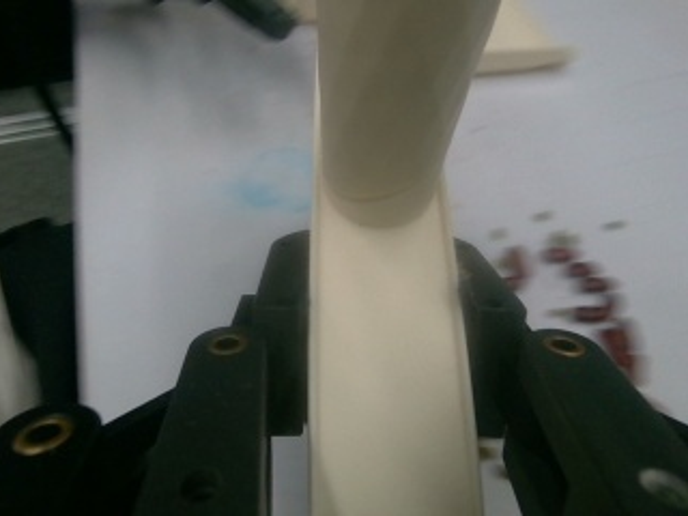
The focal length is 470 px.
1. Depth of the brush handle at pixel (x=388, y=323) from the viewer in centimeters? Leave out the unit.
8.2
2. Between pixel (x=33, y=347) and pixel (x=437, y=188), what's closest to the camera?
pixel (x=437, y=188)
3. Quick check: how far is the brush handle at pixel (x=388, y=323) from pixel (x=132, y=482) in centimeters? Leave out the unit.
4.6
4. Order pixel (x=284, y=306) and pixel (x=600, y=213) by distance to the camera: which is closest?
pixel (x=284, y=306)
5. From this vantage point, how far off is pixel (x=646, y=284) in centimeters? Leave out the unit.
22.3
